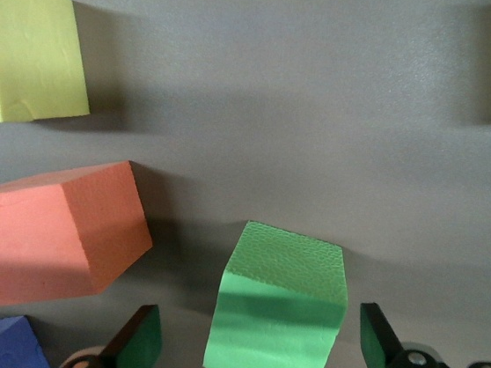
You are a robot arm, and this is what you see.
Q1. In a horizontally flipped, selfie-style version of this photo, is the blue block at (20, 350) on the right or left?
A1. right

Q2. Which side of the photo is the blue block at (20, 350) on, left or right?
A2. left

